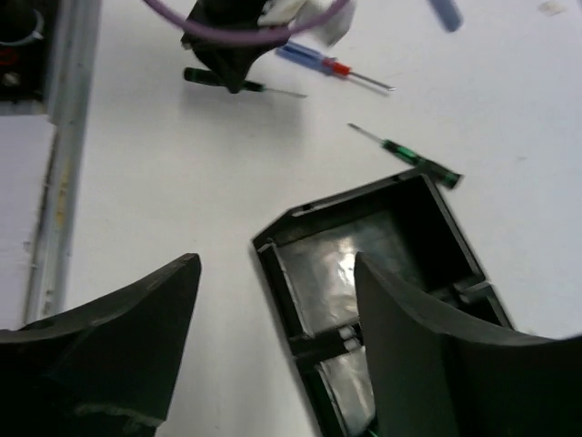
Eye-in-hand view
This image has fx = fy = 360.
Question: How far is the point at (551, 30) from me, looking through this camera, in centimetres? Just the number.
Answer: 50.3

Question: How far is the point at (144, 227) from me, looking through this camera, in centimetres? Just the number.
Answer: 39.4

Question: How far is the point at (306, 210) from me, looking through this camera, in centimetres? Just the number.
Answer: 32.1

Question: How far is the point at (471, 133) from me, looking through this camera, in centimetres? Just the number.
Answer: 44.4

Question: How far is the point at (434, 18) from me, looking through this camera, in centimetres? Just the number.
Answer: 50.5

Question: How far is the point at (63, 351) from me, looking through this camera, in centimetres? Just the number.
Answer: 6.1

